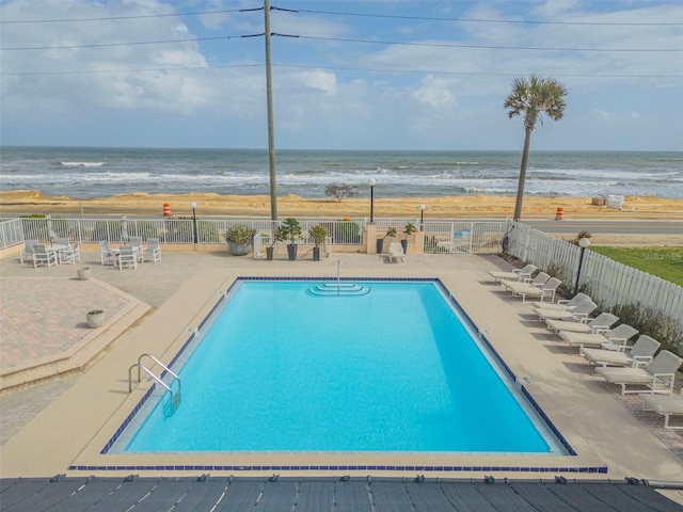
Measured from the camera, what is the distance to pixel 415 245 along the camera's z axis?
56.9ft

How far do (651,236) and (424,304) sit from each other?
17.5 meters

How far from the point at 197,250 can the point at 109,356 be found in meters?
9.31

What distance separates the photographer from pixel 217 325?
1055 cm

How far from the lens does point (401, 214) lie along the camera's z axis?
32.0 m

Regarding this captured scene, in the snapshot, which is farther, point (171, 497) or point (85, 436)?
point (85, 436)

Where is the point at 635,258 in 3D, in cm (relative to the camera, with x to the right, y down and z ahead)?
(1049, 10, 1617)

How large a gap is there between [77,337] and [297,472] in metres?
5.90

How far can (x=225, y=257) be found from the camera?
1650cm

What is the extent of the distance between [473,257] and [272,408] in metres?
11.7

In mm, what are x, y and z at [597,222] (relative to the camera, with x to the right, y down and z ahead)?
(15979, -2102, 28328)

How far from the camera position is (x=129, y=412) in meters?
6.46

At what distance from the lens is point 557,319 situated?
999 centimetres

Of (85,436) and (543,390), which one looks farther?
(543,390)

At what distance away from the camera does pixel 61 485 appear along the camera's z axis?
3604 mm

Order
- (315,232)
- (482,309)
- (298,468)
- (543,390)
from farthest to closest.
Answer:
1. (315,232)
2. (482,309)
3. (543,390)
4. (298,468)

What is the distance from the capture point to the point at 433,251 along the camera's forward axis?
1762 centimetres

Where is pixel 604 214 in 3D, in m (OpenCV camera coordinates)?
(18.74, -2.93, 32.28)

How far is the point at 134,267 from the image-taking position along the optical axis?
14.7 m

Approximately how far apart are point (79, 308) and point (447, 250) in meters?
12.6

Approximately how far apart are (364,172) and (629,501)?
7140 cm

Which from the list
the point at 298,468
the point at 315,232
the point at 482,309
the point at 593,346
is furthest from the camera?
the point at 315,232

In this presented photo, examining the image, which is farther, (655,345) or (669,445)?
(655,345)
